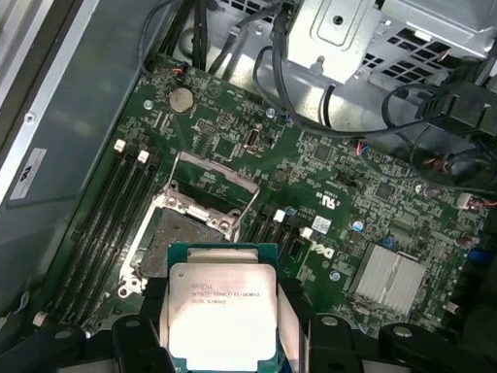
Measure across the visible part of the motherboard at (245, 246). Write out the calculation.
Physical span ≈ 29.9 cm
Opposite edges: (90, 177), (431, 330)
Span in the image = √((431 - 90)² + (330 - 177)²) = 374 px
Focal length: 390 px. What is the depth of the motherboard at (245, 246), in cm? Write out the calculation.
Depth = focal length · physical span / span in the image = 390 · 29.9 / 374 = 31.2 cm
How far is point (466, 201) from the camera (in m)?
0.302
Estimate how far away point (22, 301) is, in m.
0.288
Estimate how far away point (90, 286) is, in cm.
30.8
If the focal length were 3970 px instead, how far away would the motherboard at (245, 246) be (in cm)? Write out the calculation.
Depth = focal length · physical span / span in the image = 3970 · 29.9 / 374 = 317.4 cm
